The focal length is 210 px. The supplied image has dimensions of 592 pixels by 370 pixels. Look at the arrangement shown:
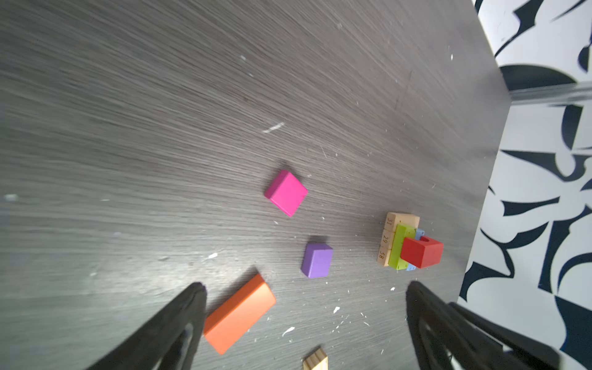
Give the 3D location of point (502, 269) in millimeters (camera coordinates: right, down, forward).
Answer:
(551, 242, 574)

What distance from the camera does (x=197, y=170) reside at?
0.158m

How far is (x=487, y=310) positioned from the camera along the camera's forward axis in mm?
581

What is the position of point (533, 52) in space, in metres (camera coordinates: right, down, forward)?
(0.528, -0.267, 0.473)

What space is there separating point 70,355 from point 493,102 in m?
0.771

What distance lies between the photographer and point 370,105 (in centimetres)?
25.6

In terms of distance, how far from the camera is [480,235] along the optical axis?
2.042 ft

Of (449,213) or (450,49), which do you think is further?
(449,213)

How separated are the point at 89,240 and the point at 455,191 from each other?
1.852ft

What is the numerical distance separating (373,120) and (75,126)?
266mm

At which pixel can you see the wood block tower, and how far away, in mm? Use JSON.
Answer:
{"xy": [392, 238], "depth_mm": 306}

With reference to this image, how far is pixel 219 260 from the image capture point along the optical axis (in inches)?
7.03

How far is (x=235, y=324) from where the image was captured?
18.0 cm

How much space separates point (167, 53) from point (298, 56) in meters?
0.104

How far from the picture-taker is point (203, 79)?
151mm

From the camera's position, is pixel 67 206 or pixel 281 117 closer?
pixel 67 206

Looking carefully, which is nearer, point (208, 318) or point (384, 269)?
point (208, 318)

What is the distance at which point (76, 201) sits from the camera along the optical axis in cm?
12.3
